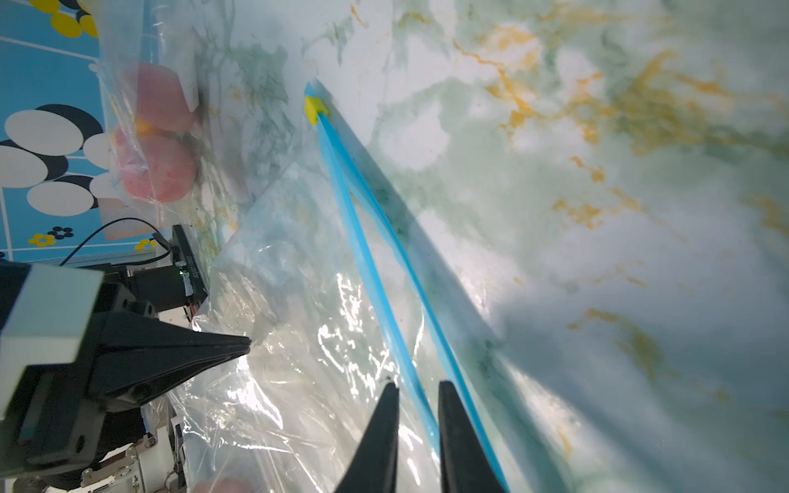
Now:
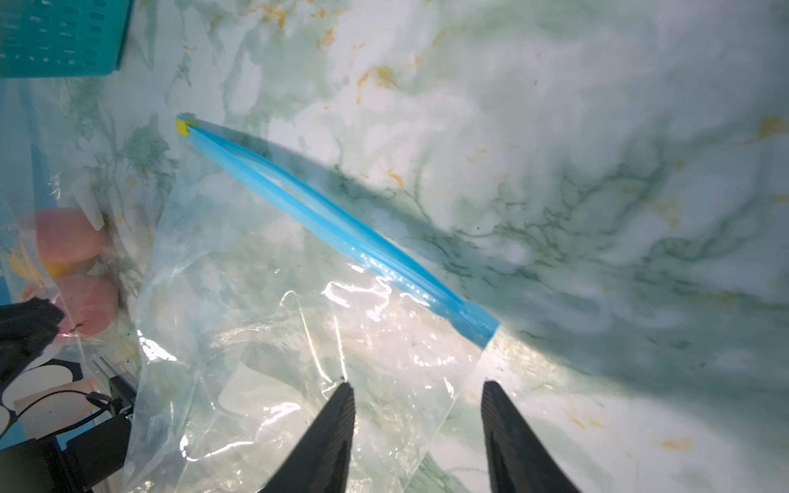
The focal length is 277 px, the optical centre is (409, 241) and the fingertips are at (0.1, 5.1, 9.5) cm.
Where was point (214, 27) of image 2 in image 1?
[405, 23]
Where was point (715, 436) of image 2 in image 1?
out of view
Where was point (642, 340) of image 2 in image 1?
out of view
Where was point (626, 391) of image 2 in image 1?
out of view
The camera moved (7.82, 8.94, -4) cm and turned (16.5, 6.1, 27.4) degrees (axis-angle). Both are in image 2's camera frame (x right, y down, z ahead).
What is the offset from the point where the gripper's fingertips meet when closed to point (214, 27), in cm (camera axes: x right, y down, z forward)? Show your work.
In image 1: (405, 23)
Lens distortion: small
Without the rotation = (405, 23) rotated by (-16.5, -6.1, -27.4) degrees = (309, 153)
Disparity in y = 153 - 27 = 126 px
Pixels from centre = 153 - 241 = -88 px
Depth = (focal length × move down - pixels from centre × move ahead) / disparity = (277 × 8.94 - (-88) × (-4)) / 126 = (2476.38 - 352) / 126 = 2124.38 / 126 = 16.9 cm
Right of the camera ≈ -12.0 cm
Down from the camera ≈ -12.2 cm
Offset = (right, down, depth) - fingertips = (-12.0, -12.2, 16.9) - (0.1, 5.1, 9.5) = (-12.1, -17.3, 7.4) cm
Between the fingers? no
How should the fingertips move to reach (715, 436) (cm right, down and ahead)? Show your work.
In image 1: out of view, so can't triangulate
Estimated depth ≈ 9.2 cm
Right of the camera ≈ 10.2 cm
Down from the camera ≈ 6.1 cm
Offset = (right, down, depth) - fingertips = (10.2, 6.1, 9.2) - (0.1, 5.1, 9.5) = (10.1, 1.0, -0.3) cm
Between the fingers? no
